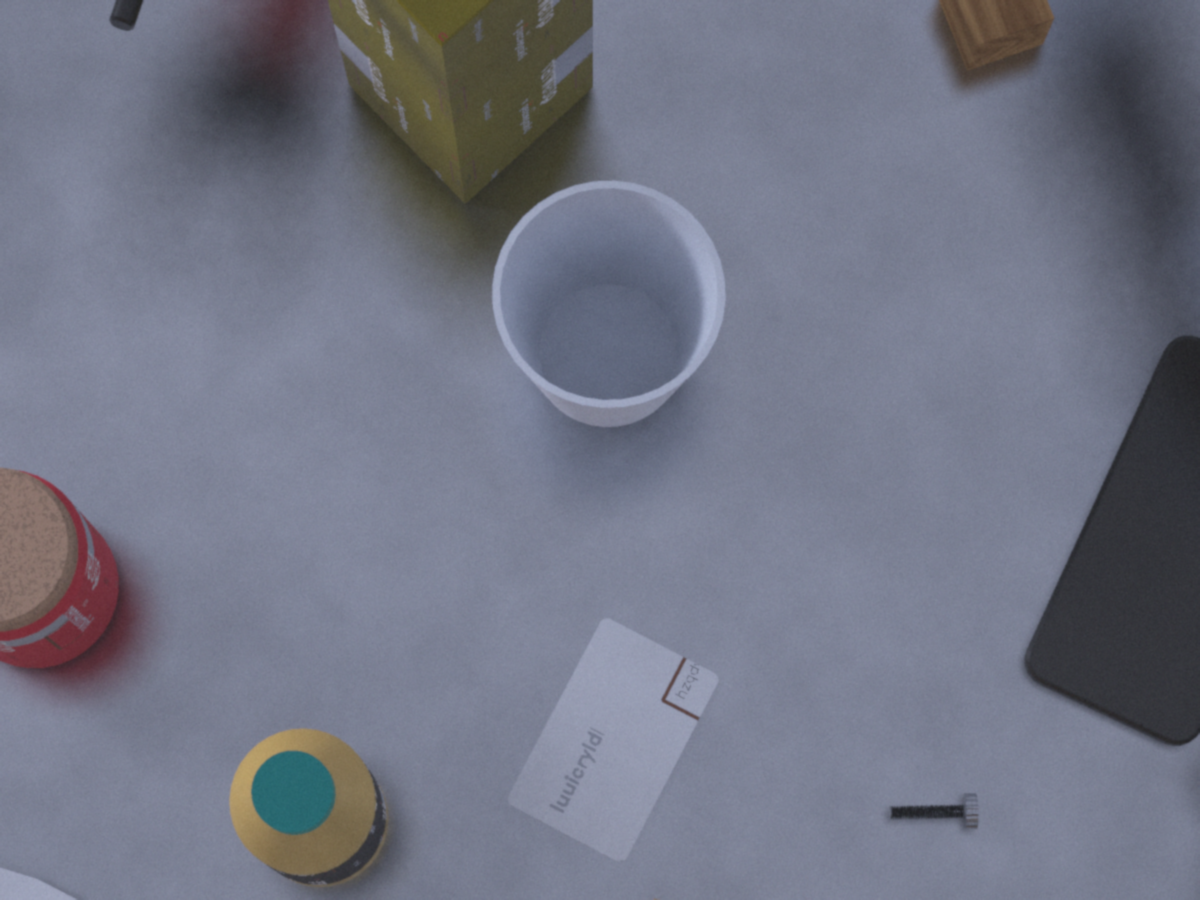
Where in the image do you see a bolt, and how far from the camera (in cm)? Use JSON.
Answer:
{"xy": [941, 811], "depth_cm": 132.5}

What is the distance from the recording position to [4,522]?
1247 millimetres

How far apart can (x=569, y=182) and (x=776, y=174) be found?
3.43 inches

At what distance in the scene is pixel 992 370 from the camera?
136.9 cm

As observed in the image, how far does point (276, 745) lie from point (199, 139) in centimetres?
28.8

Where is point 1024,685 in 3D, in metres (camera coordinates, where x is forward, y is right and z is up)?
(1.344, 0.173, -0.096)

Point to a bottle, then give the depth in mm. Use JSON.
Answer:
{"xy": [309, 807], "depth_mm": 1205}

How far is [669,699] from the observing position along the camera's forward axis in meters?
1.342

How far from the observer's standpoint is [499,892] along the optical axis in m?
1.328

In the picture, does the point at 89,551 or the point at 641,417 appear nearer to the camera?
the point at 89,551

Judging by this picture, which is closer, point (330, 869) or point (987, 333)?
point (330, 869)

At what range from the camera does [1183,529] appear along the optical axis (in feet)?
4.423

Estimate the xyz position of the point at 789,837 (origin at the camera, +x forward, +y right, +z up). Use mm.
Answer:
(1333, 77, -157)

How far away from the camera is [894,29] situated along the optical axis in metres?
1.397

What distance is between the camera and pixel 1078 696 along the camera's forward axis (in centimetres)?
133.6

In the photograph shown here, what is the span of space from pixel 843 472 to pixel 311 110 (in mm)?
271

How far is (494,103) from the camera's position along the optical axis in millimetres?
1289

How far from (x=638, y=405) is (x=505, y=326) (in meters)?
0.059
